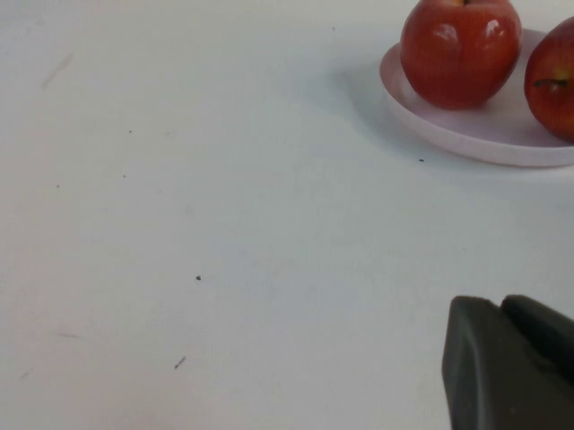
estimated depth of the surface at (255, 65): 464 mm.
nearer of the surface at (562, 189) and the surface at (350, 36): The surface at (562, 189).
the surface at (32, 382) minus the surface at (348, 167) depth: -110 mm.
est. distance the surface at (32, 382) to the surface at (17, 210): 129 mm.
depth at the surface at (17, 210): 330 mm.
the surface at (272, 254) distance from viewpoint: 294 mm.
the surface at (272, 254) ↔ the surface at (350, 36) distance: 288 mm.
